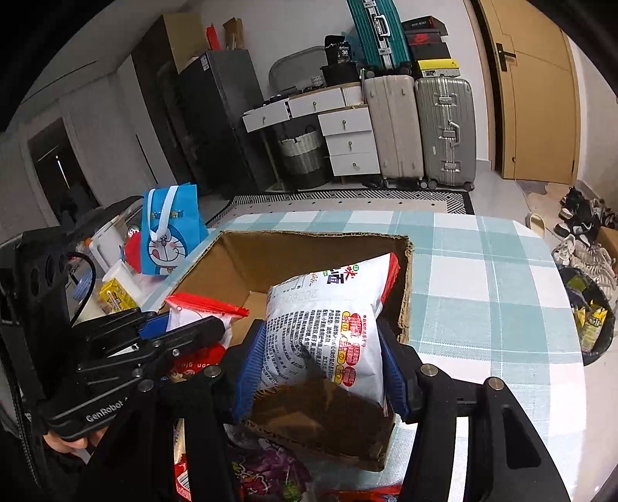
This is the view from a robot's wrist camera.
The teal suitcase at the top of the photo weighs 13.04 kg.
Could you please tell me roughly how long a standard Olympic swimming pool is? 50 metres
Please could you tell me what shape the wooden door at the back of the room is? The door is a tall rectangle.
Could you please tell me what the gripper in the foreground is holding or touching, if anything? The gripper is holding a white plastic packet with printed text on it.
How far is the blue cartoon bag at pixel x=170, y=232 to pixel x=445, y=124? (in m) 1.733 meters
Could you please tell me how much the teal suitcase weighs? 13.04 kg
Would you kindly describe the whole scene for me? A robot gripper is working over a table with a green and white checked cloth, where an open cardboard box sits among various packets. Behind it is a room with a white desk with drawers, upright suitcases and a tall dark cabinet or appliance. A wooden door stands at the back right, with shoes on the floor nearby.
